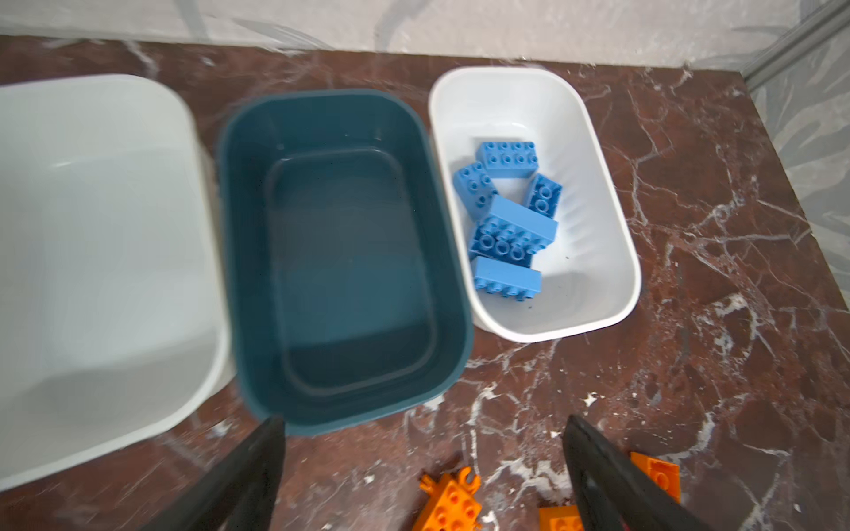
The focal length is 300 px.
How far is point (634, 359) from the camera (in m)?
0.314
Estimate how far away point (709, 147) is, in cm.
41.6
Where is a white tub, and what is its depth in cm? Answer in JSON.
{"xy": [491, 102], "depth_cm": 32.3}
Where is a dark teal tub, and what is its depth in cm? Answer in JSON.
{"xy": [352, 325], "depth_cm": 26.8}
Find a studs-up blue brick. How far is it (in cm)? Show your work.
Pixel: (509, 159)
Edge pixels: (477, 159), (537, 159)
Apparent span = 537 - 477 = 60 px
Physical span ~ 6.7 cm
Distance from the camera = focal length * physical span / apparent span = 300 * 6.7 / 60 = 33.5 cm
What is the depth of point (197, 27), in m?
0.328
